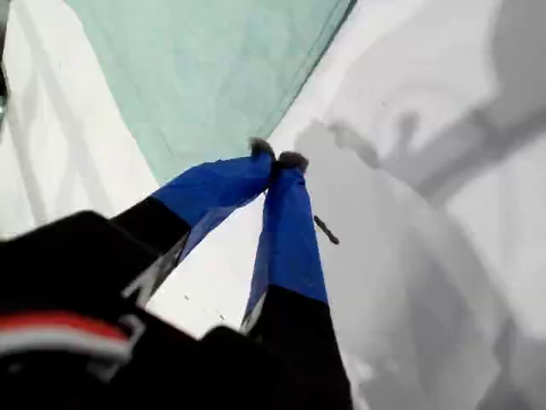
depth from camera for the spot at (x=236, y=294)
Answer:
~28.5 cm
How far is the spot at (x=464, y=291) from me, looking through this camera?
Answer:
~17.3 cm
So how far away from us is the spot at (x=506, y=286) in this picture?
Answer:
~16.1 cm
